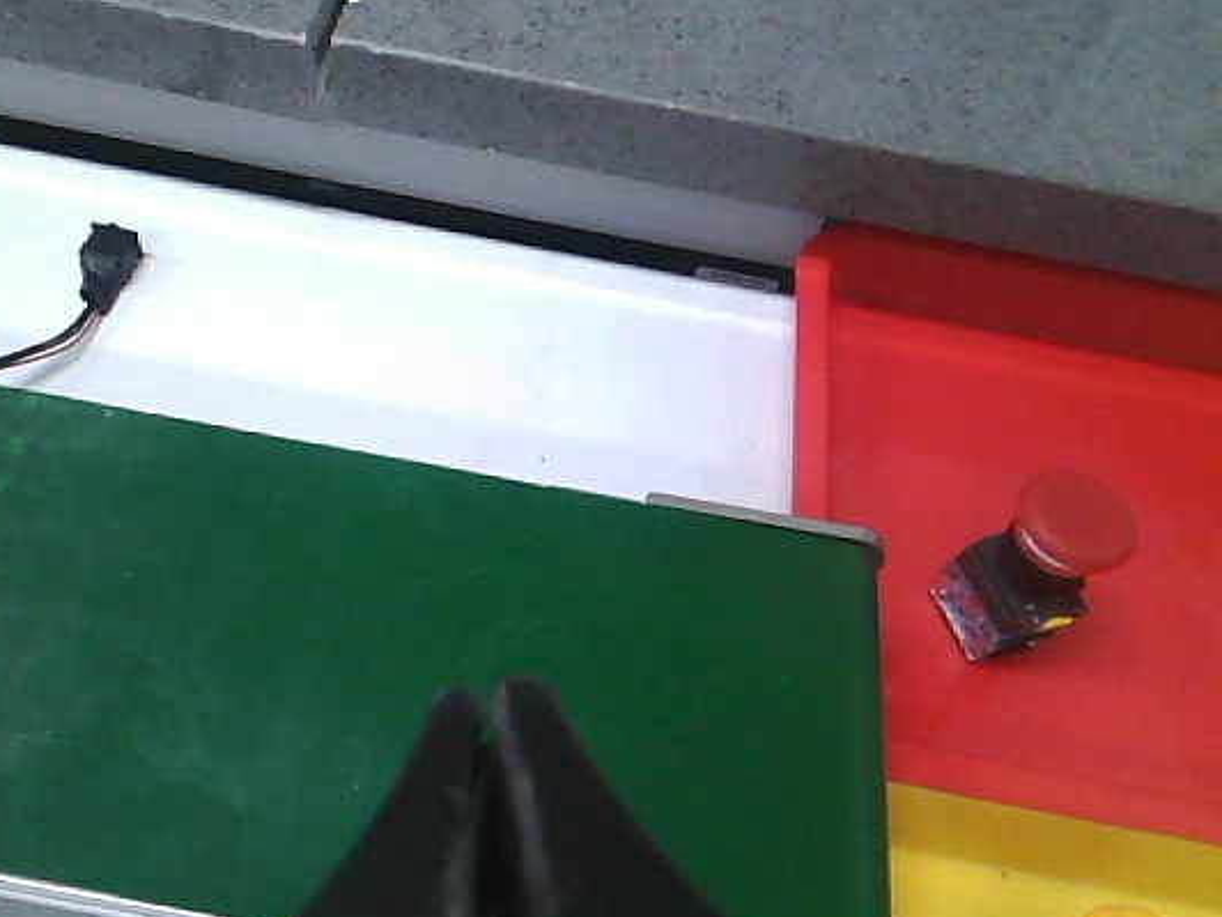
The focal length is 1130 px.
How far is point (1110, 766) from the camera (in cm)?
40.4
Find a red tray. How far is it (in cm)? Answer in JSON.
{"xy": [963, 371], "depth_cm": 50.7}
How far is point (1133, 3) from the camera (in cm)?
51.6
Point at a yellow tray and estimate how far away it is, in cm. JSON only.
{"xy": [984, 872], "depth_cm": 38.0}
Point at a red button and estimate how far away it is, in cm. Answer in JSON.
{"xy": [1076, 525], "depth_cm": 37.1}
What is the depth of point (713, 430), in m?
0.476
